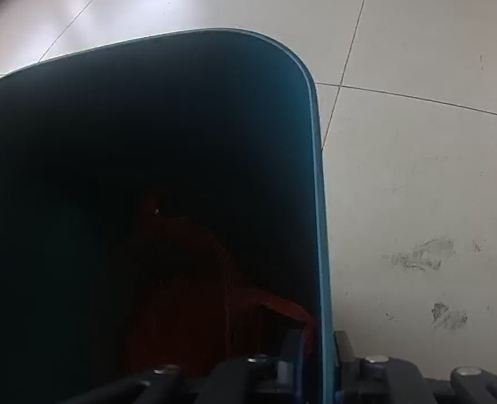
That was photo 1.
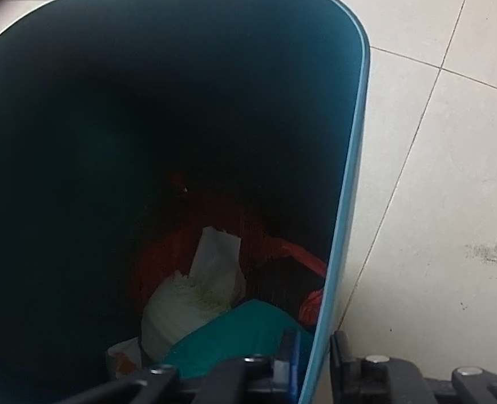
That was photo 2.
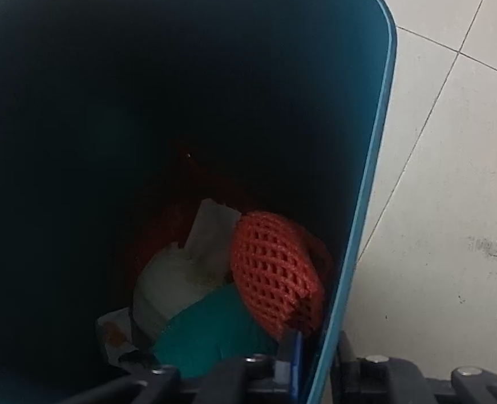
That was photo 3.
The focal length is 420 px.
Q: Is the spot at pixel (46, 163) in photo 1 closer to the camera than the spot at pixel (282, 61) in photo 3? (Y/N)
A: N
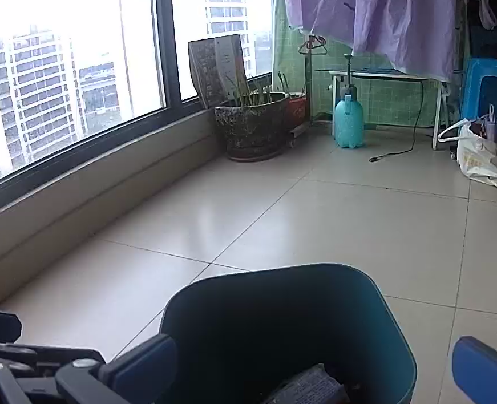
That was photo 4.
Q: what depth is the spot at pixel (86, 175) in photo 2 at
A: 273 mm
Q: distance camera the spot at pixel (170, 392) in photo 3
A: 82 mm
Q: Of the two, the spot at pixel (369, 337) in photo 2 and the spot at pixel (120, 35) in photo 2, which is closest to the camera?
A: the spot at pixel (120, 35) in photo 2
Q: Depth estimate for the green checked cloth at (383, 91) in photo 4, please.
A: 1766 mm
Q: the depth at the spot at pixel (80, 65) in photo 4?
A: 1345 mm
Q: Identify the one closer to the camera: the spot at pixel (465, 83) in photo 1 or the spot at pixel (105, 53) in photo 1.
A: the spot at pixel (105, 53) in photo 1
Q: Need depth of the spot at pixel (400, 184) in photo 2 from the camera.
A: 430 mm
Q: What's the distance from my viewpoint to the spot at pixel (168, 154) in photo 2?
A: 297 mm
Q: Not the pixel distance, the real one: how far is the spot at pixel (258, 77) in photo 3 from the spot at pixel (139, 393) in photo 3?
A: 174 mm
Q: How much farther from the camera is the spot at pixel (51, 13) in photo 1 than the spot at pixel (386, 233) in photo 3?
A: 459 mm
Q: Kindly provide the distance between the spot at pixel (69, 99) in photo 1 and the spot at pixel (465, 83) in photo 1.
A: 529 mm
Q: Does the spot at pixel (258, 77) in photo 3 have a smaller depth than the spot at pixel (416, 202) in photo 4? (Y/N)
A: Y
